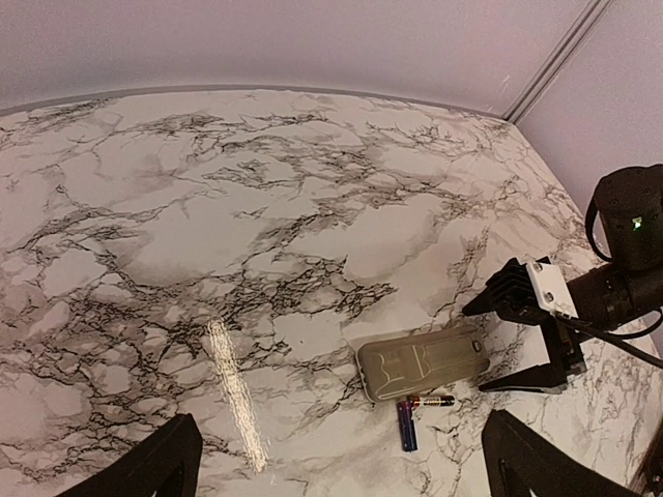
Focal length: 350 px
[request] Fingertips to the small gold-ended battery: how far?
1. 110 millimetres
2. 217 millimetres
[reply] 2
